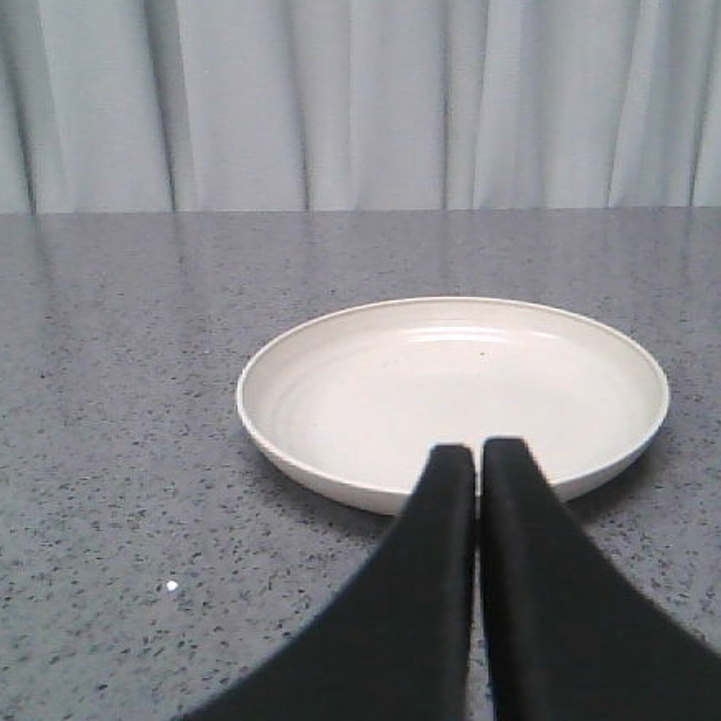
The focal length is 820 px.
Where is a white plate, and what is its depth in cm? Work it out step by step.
Pixel: (348, 400)
Edge pixels: (243, 421), (667, 382)
Size in the image = sqrt((667 - 243)^2 + (421 - 382)^2) = 426 px
Physical size: about 18.8 cm
Distance = focal length * physical size / size in the image = 820 * 18.8 / 426 = 36.2 cm
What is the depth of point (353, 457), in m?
0.351
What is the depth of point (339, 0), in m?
0.719
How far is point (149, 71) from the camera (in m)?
0.717
